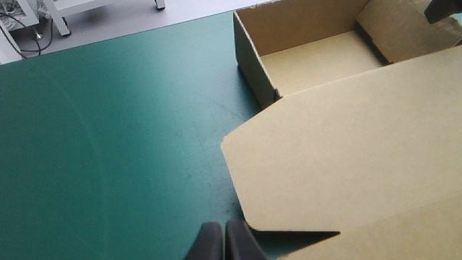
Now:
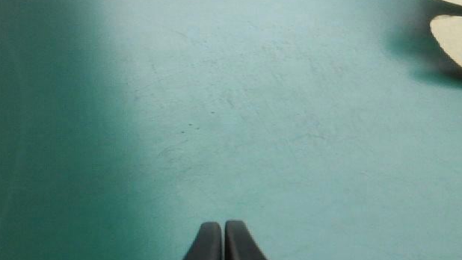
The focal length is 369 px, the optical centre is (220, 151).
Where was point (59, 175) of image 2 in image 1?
[136, 250]
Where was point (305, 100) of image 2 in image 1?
hidden
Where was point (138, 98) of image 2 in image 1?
[190, 176]
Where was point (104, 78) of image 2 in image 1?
[162, 155]
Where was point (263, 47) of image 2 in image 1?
hidden
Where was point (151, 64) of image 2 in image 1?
[199, 140]
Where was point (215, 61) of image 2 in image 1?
hidden
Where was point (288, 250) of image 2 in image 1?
out of view
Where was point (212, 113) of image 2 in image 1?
hidden
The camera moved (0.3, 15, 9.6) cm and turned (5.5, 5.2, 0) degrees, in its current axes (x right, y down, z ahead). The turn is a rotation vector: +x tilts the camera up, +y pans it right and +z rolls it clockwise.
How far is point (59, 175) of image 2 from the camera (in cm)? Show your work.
Match in image 1: (136, 250)
Lens distortion: small
With the camera's turn undone = (136, 250) rotated by (-5.5, -5.2, 0) degrees = (97, 292)
Parallax in y = 292 − 175 = 117 px
Pixels from centre = 292 − 151 = 141 px
Depth = (focal length × move down − pixels from centre × move ahead) ÷ parallax = (369 × 15 − 141 × 9.6) ÷ 117 = (5535 − 1353.6) ÷ 117 = 4181.4 ÷ 117 = 35.7 cm
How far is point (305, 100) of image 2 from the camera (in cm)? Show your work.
Match in image 1: hidden, so can't triangulate
Estimated depth ≈ 41.9 cm
